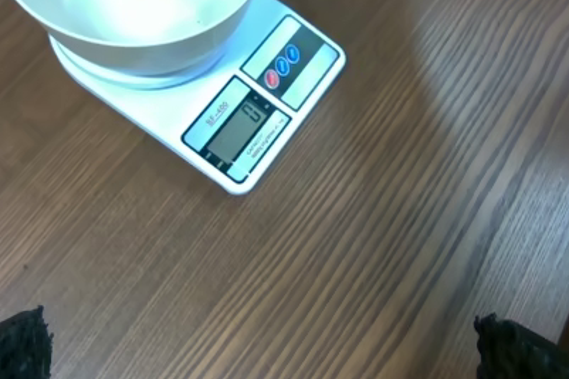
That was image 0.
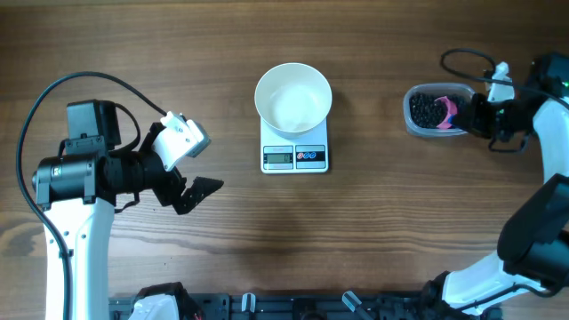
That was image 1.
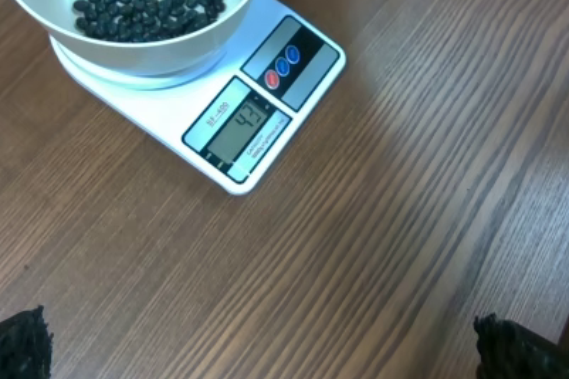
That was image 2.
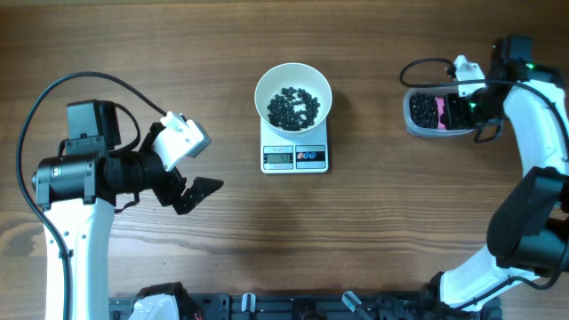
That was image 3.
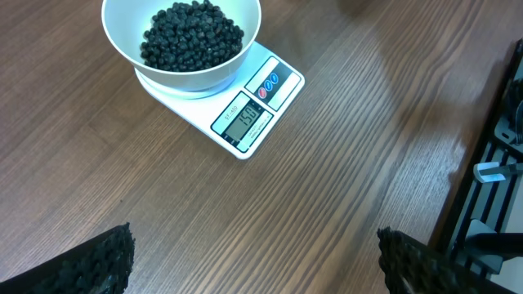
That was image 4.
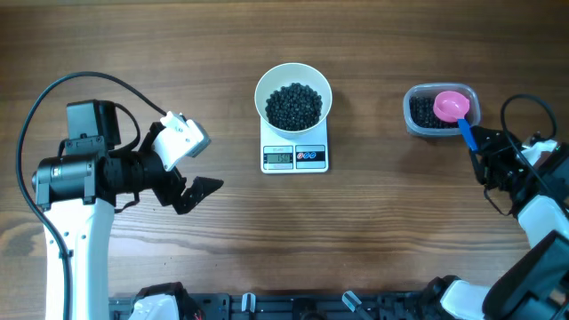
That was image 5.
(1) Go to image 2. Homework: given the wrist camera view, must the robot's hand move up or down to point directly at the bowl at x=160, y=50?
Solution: Should be up.
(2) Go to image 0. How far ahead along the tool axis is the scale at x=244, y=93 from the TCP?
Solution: 0.268 m.
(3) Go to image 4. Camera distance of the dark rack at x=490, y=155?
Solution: I'd estimate 0.372 m.
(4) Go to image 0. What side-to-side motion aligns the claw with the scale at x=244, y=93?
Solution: Probably 0.021 m to the left.
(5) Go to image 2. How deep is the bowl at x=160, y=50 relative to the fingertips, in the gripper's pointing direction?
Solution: Close to 0.198 m.
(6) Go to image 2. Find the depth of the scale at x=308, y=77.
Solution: Somewhere near 0.363 m.
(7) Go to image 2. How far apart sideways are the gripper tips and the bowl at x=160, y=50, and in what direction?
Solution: About 0.064 m to the left.
